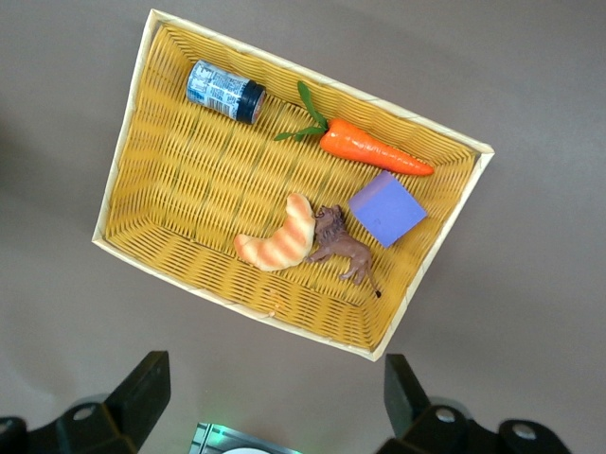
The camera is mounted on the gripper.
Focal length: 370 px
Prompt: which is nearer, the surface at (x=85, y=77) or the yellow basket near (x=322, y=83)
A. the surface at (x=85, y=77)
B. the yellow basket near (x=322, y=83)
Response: B. the yellow basket near (x=322, y=83)

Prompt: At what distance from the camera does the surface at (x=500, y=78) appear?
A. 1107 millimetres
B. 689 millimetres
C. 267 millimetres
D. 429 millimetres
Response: D. 429 millimetres

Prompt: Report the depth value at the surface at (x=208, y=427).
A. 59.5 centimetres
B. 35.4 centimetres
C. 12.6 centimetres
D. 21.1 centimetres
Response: A. 59.5 centimetres

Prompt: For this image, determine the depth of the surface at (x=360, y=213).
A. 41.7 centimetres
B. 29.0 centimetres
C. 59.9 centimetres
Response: A. 41.7 centimetres

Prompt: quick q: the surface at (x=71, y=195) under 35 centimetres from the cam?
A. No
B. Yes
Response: A. No

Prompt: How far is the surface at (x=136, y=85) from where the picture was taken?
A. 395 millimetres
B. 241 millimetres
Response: A. 395 millimetres

